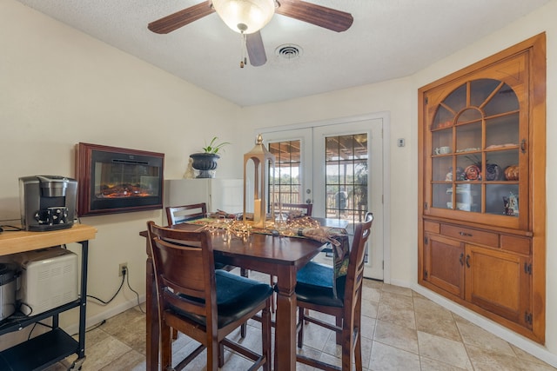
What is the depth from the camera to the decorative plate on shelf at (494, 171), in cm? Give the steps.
Edges: (485, 171), (502, 171)
Physical size across the line of sight: about 15.0 cm
Size in the image = 502 - 485 = 17 px
Focal length: about 240 px
Distance = focal length * physical size / size in the image = 240 * 15.0 / 17 = 211.8 cm
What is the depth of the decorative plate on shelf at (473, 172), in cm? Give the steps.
Edges: (464, 172), (481, 172)
Physical size across the line of sight: about 15.3 cm
Size in the image = 481 - 464 = 17 px
Distance = focal length * physical size / size in the image = 240 * 15.3 / 17 = 216.0 cm
